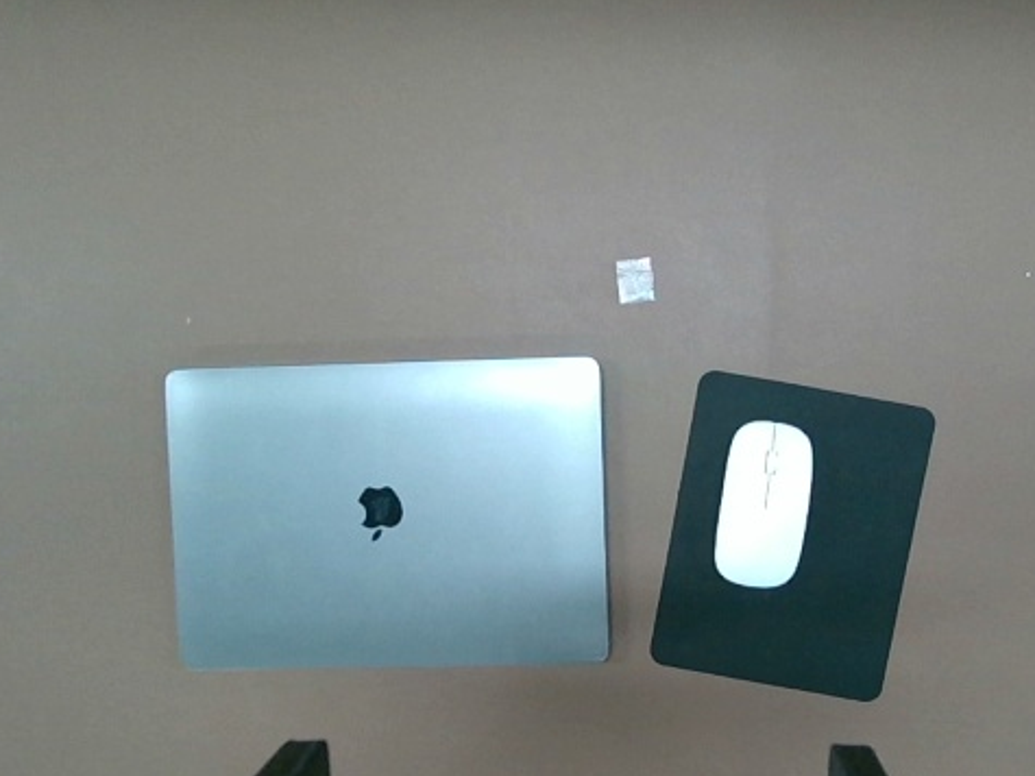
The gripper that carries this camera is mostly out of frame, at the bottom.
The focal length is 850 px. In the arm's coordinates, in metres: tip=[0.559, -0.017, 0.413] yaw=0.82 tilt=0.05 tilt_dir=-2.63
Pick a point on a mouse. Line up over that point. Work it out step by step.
Mouse: pixel (765, 500)
Spot straight below the gripper: (650, 491)
Gap right in the picture ≈ 0.079 m
Gap up in the picture ≈ -0.007 m
Picture right, in the arm's axes = (cos(yaw), sin(yaw)) = (cos(0.82), sin(0.82)) = (0.682, 0.731)
Picture up, in the arm's axes = (-sin(yaw), cos(yaw)) = (-0.731, 0.682)
Move = gap right × picture right + gap up × picture up = 0.079 × (0.682, 0.731) + (-0.007) × (-0.731, 0.682) = (0.059, 0.053) m
Target = tip + move = (0.559, -0.017) + (0.059, 0.053) = (0.618, 0.036) m
Distance to move = √(0.059² + 0.053²) = 0.079 m
Lined up to begin with (within 0.02 m)? 0.079 ≥ 0.02, so no
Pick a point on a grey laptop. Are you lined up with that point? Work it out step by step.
Grey laptop: pixel (378, 513)
Spot straight below the gripper: (650, 491)
Gap right in the picture ≈ -0.186 m
Gap up in the picture ≈ -0.011 m
Picture right, in the arm's axes = (cos(yaw), sin(yaw)) = (cos(0.82), sin(0.82)) = (0.682, 0.731)
Picture up, in the arm's axes = (-sin(yaw), cos(yaw)) = (-0.731, 0.682)
Move = gap right × picture right + gap up × picture up = -0.186 × (0.682, 0.731) + (-0.011) × (-0.731, 0.682) = (-0.119, -0.143) m
Target = tip + move = (0.559, -0.017) + (-0.119, -0.143) = (0.440, -0.160) m
Distance to move = √((-0.119)² + (-0.143)²) = 0.186 m
Lined up (within 0.02 m)? 0.186 ≥ 0.02, so no
